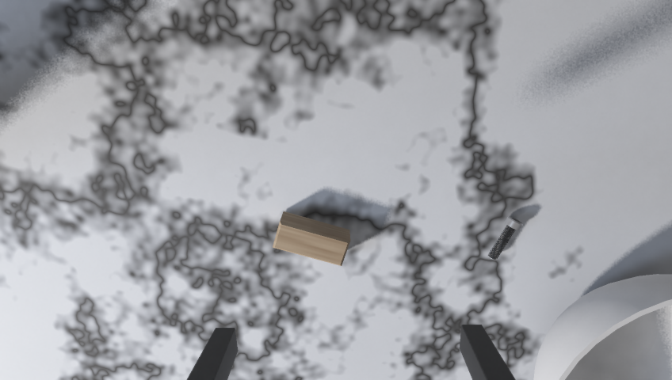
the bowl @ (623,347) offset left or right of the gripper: 185 mm to the right
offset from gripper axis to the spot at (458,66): 59 mm to the right and 95 mm up
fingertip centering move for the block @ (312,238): 19 mm to the left and 4 mm up
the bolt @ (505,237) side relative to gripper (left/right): Right
